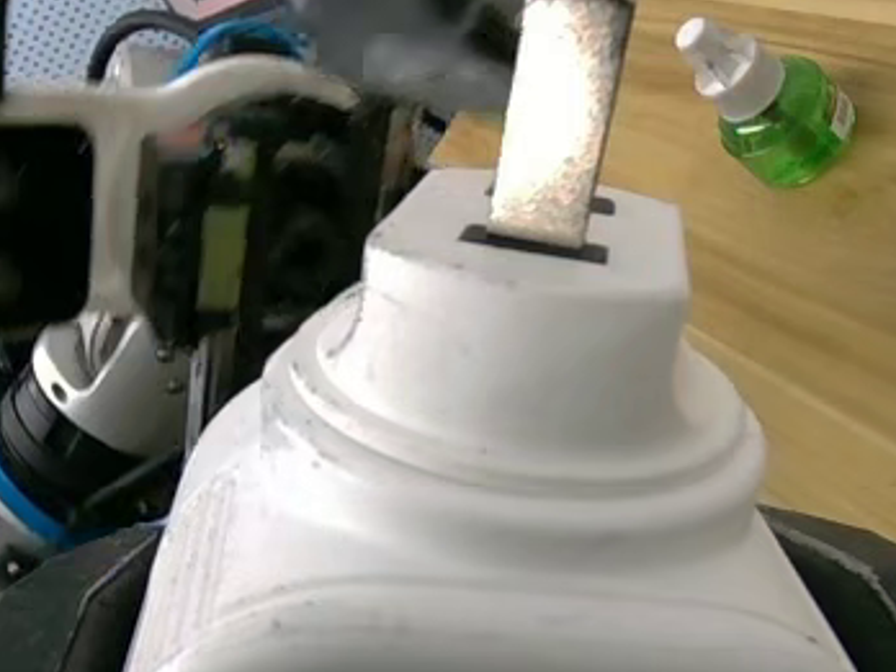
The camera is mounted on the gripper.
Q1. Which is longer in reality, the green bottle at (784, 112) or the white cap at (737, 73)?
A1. The green bottle

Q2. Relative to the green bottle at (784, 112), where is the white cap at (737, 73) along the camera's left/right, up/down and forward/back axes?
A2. 2.1 centimeters to the left, 1.1 centimeters up and 1.0 centimeters back

